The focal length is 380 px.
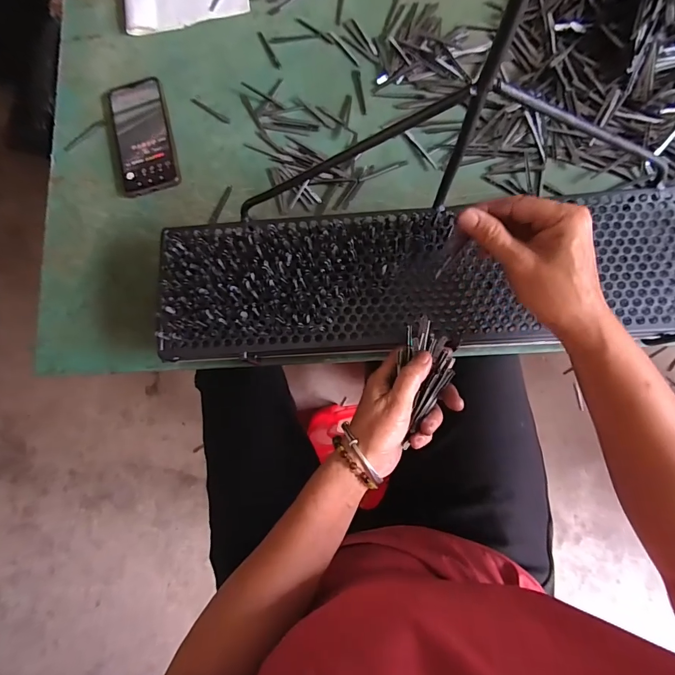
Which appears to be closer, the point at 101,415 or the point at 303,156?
the point at 303,156

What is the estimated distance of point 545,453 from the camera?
103.4 centimetres

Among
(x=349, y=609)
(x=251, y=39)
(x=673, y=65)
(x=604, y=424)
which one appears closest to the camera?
(x=349, y=609)

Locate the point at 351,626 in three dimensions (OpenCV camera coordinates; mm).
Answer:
(9, 187, 248)

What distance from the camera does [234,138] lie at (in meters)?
0.51

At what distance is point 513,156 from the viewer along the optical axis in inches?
18.30

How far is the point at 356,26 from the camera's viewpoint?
520 mm

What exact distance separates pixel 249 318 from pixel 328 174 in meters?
0.22

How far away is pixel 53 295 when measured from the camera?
1.597 feet

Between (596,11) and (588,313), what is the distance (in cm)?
43.8

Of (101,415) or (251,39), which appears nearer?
(251,39)

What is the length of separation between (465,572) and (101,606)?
1.13m

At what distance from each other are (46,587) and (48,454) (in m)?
0.37

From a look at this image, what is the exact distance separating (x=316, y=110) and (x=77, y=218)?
1.136 feet

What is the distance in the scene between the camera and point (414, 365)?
33.2cm

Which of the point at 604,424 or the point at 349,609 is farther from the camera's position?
the point at 604,424

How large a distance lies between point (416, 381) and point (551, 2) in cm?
52.2

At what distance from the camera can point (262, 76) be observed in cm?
51.9

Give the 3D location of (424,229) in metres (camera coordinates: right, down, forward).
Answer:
(0.090, -0.112, 0.396)

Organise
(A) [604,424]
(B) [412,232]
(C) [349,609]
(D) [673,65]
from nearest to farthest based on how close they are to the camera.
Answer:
1. (C) [349,609]
2. (A) [604,424]
3. (B) [412,232]
4. (D) [673,65]

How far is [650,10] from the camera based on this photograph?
421 mm

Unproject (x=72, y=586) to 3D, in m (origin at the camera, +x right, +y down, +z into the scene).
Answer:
(-0.747, 0.700, 1.076)

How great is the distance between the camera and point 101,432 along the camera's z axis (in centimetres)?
111.9
